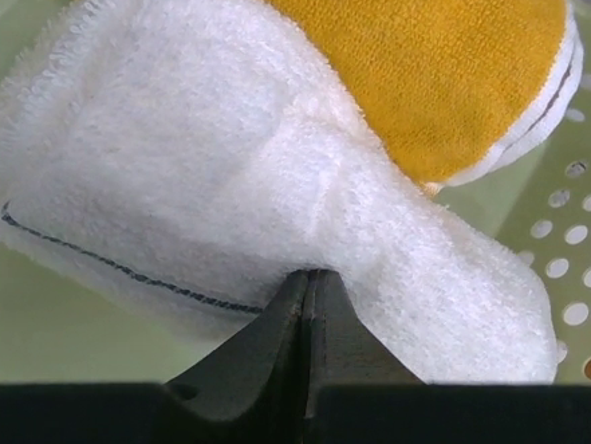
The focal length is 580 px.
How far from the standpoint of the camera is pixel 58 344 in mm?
169

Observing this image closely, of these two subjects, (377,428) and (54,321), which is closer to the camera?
(377,428)

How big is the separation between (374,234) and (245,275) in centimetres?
3.1

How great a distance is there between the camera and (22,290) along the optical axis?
16.4 centimetres

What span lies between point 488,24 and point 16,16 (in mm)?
124

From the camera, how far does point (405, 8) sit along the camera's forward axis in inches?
5.60

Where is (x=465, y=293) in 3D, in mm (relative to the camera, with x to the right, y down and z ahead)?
(43, 18, 143)

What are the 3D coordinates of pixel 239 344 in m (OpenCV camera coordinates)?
(-0.009, 0.020, 0.096)

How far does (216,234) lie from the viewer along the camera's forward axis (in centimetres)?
12.8

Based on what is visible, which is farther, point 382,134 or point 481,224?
point 481,224

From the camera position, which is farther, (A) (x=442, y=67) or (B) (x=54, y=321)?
(B) (x=54, y=321)

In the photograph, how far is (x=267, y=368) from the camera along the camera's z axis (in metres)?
0.084

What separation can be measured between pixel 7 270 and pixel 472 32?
5.45 inches

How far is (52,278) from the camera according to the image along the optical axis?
16.7cm

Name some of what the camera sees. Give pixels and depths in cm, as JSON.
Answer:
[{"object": "mustard-yellow towel", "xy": [367, 15], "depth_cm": 14.2}, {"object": "cream-white towel", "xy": [208, 162], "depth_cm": 12.6}]

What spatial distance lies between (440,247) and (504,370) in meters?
0.037

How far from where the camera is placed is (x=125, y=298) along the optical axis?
0.135 meters

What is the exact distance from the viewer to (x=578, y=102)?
0.210 meters
